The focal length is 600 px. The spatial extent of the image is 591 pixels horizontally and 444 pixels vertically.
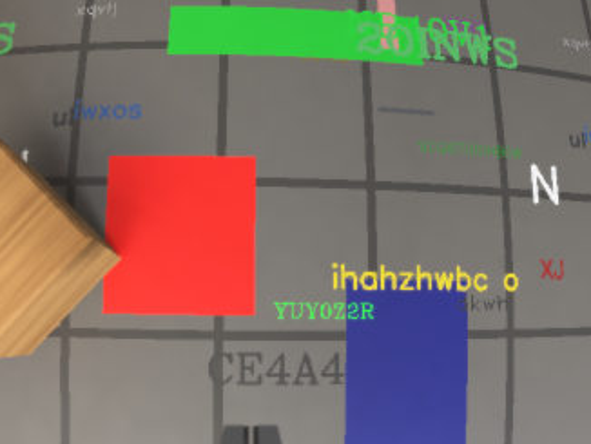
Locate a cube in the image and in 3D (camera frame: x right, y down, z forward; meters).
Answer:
[0,252], at (-0.081, 0.007, 0.150)

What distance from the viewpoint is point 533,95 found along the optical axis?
23.0cm

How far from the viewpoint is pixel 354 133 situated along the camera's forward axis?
0.217 m

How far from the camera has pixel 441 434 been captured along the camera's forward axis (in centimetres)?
20.1

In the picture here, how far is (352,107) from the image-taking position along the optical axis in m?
0.219

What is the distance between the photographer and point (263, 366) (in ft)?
0.650

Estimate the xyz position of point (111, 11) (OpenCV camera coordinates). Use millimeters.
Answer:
(-70, -83, 216)

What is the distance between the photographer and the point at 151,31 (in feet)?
0.709

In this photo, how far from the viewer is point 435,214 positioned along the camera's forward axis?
215 millimetres

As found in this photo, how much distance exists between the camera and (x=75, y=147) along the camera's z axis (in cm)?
20.5

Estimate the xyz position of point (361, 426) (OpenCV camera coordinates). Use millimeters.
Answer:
(24, 71, 198)
